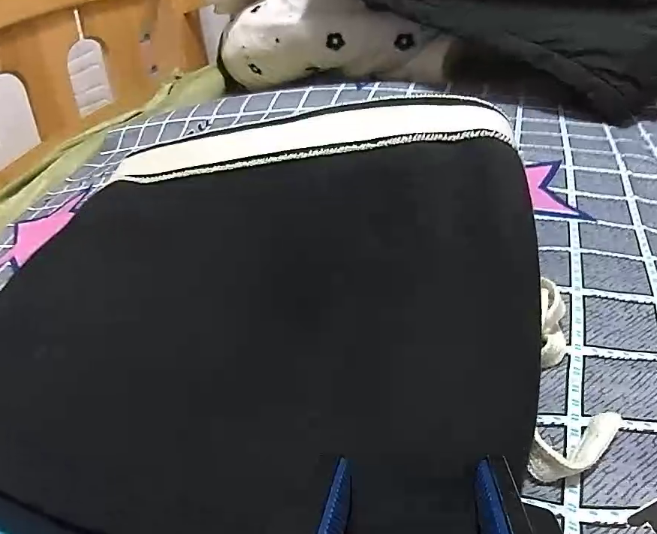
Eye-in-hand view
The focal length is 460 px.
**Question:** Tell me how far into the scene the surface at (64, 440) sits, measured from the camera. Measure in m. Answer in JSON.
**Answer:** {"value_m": 0.153}

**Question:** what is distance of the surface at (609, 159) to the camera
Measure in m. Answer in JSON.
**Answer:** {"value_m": 0.315}

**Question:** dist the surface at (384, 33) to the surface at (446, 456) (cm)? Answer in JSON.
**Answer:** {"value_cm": 58.6}

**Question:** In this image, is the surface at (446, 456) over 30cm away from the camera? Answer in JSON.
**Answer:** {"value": false}

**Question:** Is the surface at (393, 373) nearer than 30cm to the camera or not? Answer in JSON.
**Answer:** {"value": true}

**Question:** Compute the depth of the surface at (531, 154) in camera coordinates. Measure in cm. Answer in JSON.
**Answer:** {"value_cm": 33.6}

